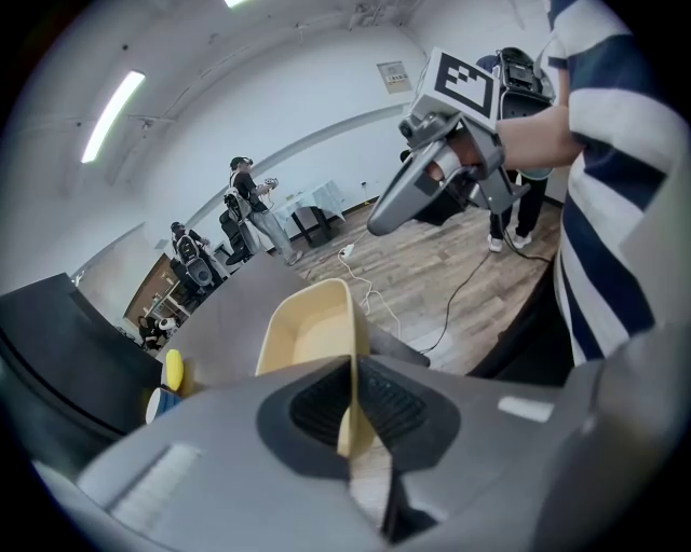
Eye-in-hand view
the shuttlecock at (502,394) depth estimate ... no shuttlecock visible
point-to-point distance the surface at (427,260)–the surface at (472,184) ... 4.5 feet
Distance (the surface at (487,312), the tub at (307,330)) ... 3.8 feet
